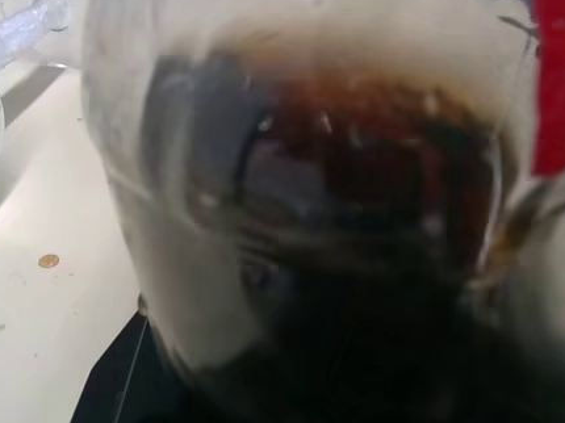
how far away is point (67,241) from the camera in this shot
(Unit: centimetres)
Estimated at 17.8 cm.
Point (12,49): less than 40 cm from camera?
Yes
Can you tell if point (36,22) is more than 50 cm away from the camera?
No
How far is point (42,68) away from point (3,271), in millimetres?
I get 132 mm.
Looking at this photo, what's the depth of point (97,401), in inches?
2.6 in from the camera.
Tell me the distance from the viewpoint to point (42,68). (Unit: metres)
It's roughly 0.257 m from the lens.
